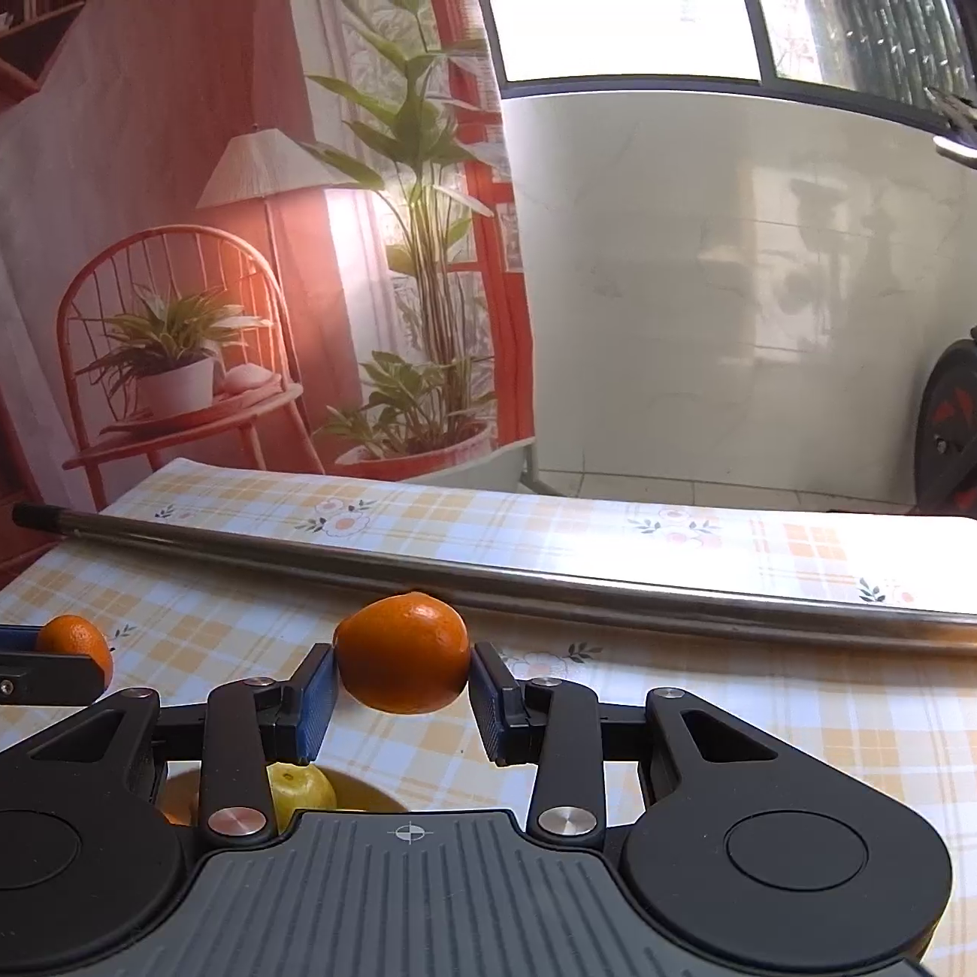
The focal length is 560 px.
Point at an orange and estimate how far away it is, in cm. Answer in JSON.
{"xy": [406, 649], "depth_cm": 13.4}
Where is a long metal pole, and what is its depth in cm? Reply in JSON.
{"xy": [468, 585], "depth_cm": 34.1}
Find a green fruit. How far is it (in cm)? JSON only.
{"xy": [297, 788], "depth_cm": 20.7}
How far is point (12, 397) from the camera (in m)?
0.780
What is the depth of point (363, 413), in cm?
106.5
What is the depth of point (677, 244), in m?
1.036
